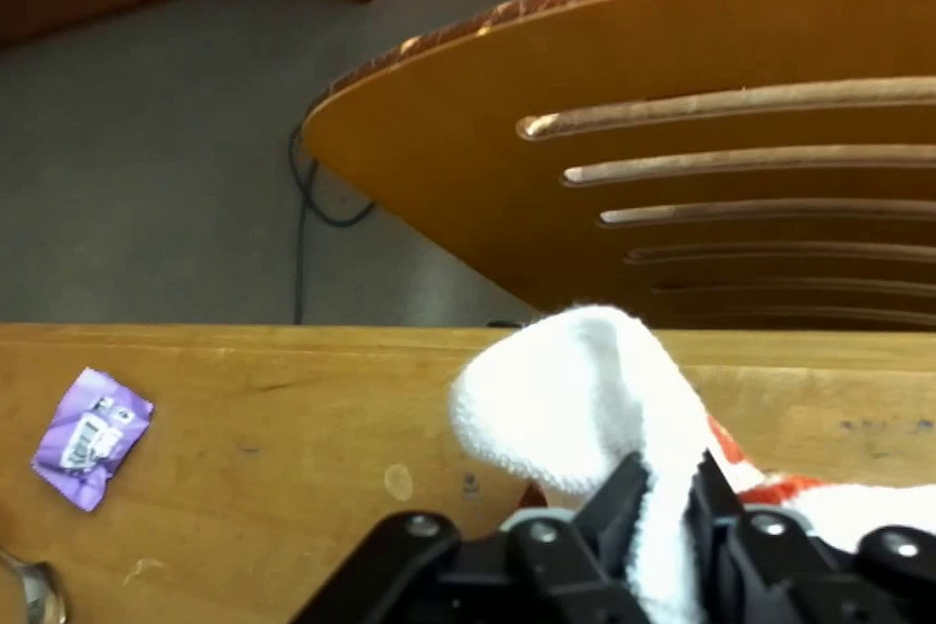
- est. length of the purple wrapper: 6.9 cm
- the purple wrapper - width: 4.1 cm
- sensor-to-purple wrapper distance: 42.7 cm
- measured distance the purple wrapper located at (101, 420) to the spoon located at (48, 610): 11.2 cm
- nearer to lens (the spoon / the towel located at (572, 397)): The towel
